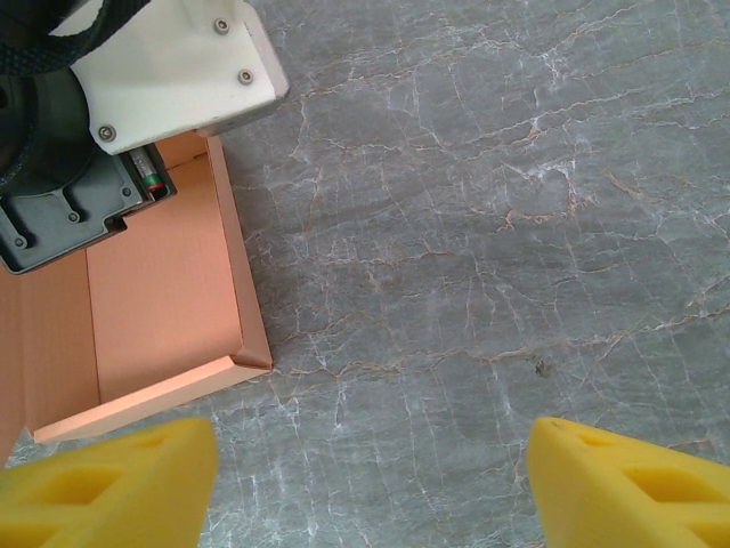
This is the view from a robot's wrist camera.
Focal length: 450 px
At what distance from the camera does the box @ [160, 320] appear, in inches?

9.6 in

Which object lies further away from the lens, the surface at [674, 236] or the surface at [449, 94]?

The surface at [449, 94]

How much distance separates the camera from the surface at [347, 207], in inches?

9.8 in

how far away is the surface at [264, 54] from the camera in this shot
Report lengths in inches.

6.8 in

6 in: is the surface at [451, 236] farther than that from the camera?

Yes

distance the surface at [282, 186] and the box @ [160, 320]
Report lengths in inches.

4.0 in

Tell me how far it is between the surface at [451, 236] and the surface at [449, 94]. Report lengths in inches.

3.5 in

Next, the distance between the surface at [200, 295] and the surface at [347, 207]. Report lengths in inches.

3.7 in

